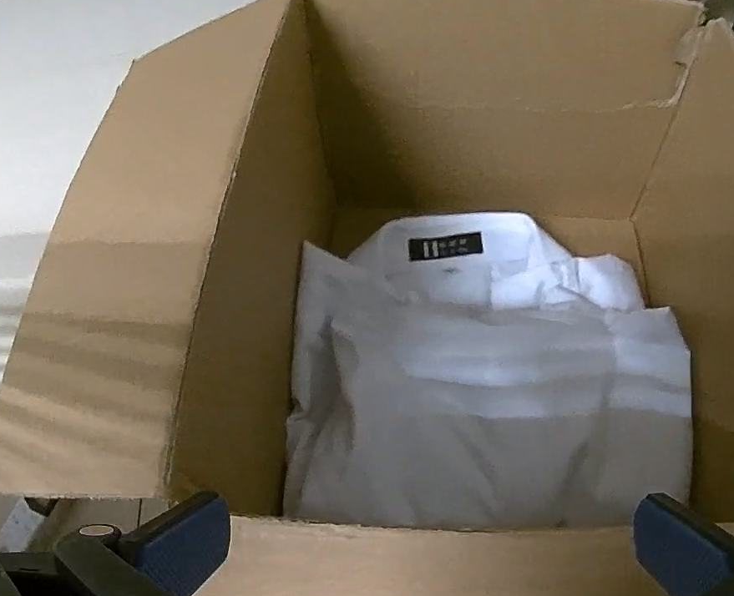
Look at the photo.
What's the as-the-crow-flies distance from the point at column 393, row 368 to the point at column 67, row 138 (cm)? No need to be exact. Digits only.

44

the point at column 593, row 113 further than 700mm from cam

No

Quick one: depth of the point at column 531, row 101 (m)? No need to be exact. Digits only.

0.39

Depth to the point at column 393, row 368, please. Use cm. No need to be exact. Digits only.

35

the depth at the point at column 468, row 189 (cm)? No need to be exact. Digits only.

46

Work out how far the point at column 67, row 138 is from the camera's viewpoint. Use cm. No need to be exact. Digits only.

58

